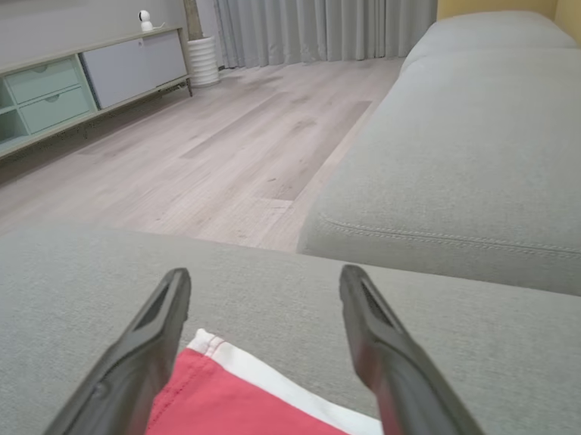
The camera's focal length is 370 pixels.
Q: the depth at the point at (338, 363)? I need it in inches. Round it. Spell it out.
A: ten inches
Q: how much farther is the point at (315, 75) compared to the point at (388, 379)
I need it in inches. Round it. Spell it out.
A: one hundred nineteen inches
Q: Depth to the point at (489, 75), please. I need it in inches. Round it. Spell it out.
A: thirty-six inches
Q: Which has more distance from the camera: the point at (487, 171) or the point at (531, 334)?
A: the point at (487, 171)
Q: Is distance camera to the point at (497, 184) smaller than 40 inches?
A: yep
